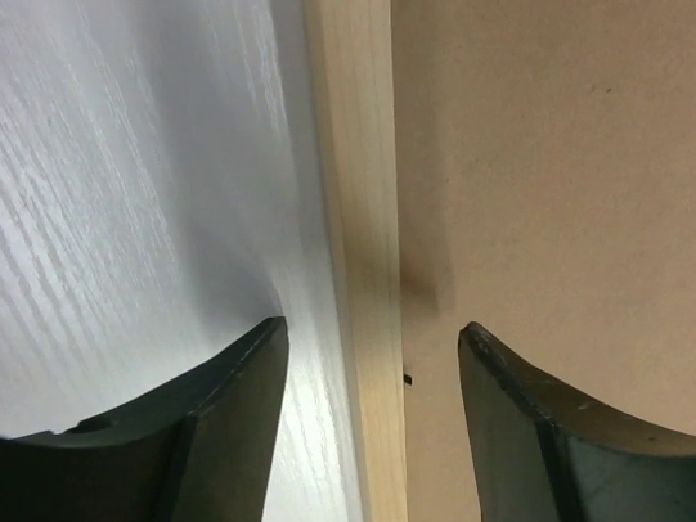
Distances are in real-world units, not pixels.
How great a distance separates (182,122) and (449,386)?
0.420 feet

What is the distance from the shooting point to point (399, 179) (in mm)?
137

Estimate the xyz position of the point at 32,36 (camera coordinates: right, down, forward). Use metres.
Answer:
(-0.063, -0.045, 0.102)

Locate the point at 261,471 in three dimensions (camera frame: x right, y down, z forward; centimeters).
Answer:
(-2.1, 5.0, 11.9)

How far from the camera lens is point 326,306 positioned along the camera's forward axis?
0.153 metres

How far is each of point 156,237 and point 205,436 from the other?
65 millimetres

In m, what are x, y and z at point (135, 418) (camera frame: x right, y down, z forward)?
(-0.033, 0.024, 0.078)

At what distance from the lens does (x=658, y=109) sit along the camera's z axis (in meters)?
0.148

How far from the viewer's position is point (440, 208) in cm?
14.5

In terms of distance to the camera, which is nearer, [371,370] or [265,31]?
[265,31]

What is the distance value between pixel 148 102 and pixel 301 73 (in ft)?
0.115

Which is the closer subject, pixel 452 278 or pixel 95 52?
pixel 95 52

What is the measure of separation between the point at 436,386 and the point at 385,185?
0.084m

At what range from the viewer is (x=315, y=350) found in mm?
161

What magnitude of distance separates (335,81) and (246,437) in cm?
8.3

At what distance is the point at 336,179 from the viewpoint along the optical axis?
133 millimetres

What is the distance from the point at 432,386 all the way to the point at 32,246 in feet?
0.432

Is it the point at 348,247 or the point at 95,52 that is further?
the point at 348,247

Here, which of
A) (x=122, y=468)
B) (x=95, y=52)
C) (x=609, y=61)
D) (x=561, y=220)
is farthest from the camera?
(x=561, y=220)

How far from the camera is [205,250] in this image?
13.5cm

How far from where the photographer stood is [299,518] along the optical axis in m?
0.204

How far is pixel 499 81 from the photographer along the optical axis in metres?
0.130

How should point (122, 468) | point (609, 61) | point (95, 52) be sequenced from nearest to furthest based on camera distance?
point (122, 468) < point (95, 52) < point (609, 61)
